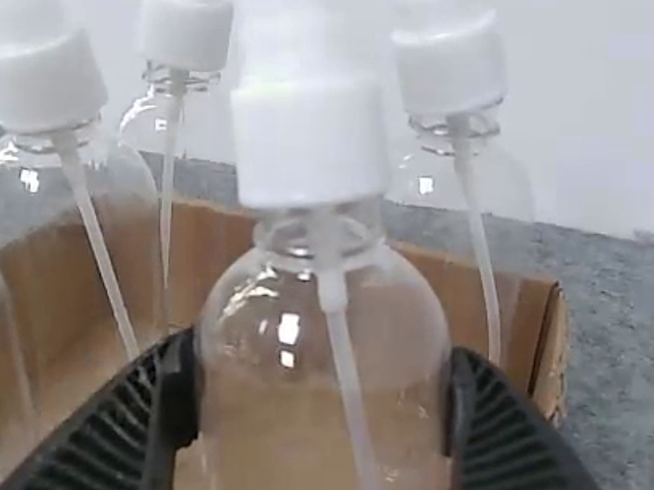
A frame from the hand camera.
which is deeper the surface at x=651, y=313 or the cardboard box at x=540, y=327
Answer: surface at x=651, y=313
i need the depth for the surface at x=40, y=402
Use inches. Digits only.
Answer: 8.9
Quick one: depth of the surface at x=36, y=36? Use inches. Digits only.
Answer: 5.5
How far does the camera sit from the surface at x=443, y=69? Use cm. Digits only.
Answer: 15.0
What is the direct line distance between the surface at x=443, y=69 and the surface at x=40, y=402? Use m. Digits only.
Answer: 0.160
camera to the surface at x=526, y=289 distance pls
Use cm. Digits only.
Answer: 20.4
